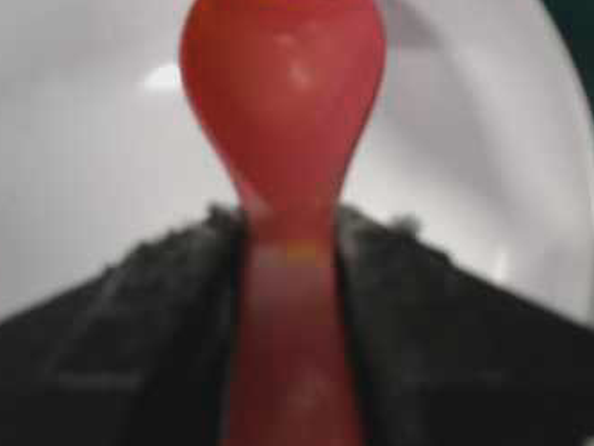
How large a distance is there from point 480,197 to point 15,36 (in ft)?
0.342

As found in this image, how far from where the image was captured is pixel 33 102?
25.7 cm

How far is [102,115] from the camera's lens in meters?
0.263

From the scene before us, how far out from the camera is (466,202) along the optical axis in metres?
0.233

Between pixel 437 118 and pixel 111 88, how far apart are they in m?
0.076

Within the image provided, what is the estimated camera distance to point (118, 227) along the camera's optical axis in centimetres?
26.5

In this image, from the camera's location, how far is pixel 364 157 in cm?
25.0

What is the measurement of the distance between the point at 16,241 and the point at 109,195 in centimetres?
2.3

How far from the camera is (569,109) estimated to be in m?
0.197

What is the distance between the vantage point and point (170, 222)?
264mm

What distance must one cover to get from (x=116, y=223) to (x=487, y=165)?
0.088 m

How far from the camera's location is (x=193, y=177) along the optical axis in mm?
262

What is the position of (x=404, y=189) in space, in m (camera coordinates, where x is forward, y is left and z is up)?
(0.246, -0.023, 0.007)

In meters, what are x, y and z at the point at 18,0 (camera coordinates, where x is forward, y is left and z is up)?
(0.243, 0.058, 0.047)

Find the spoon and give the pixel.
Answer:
(282,102)
